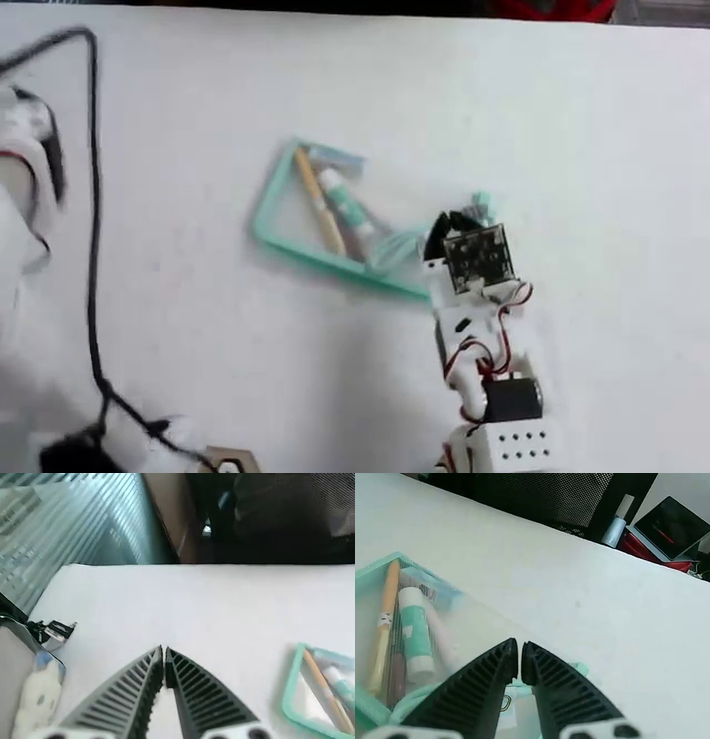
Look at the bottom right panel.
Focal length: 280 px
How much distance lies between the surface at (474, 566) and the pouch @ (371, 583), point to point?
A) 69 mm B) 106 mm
B
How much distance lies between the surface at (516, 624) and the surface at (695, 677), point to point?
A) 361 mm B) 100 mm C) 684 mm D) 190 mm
D
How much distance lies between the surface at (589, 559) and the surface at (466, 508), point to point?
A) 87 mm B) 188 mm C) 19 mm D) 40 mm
B
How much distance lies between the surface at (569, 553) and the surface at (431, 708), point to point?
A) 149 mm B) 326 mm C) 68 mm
B
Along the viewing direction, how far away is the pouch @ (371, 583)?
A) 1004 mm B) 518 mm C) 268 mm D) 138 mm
C
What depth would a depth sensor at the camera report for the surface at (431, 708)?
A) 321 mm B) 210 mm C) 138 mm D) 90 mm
D
